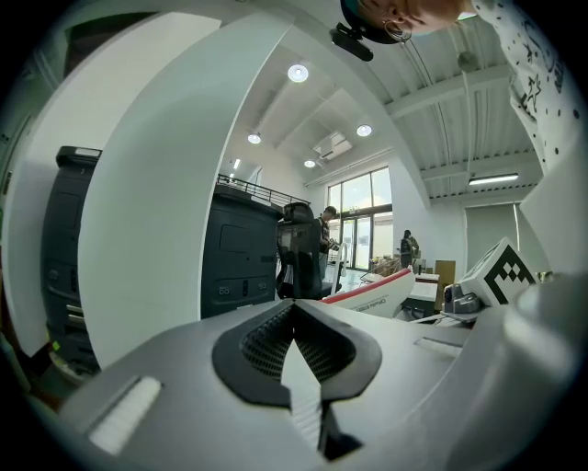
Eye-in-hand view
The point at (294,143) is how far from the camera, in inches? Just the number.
217.5
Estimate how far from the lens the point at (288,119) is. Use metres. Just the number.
4.395
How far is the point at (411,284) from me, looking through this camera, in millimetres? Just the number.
145
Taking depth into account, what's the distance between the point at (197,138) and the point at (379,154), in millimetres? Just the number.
5990
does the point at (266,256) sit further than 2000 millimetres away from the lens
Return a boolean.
false
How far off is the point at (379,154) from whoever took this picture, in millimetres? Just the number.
4288
